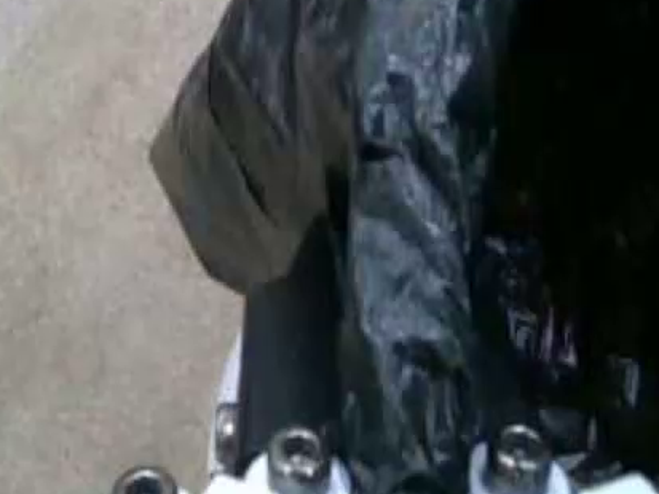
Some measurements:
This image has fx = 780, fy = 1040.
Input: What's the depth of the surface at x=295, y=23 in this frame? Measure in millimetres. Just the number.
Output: 124
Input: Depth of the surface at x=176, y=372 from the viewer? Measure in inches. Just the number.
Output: 17.4
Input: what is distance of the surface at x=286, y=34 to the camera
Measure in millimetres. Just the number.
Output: 126
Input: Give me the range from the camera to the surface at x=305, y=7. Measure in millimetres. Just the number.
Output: 120
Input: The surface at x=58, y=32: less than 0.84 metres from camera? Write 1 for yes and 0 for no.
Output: 1
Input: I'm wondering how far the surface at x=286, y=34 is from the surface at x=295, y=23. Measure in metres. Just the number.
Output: 0.003
